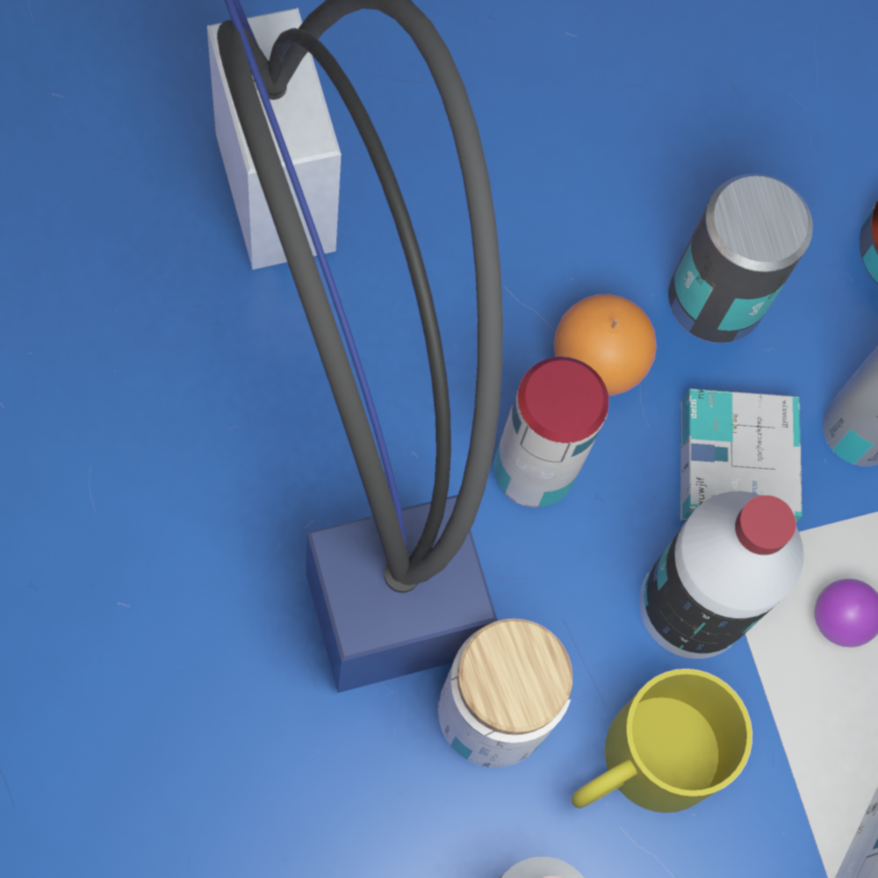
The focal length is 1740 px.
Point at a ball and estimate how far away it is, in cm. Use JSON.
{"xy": [847, 613], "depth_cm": 106.2}
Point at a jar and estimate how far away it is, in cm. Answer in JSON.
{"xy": [505, 693], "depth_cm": 95.3}
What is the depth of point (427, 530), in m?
0.940
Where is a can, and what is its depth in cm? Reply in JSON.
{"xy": [739, 257], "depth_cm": 104.8}
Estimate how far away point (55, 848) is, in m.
1.020
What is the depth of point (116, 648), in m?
1.062
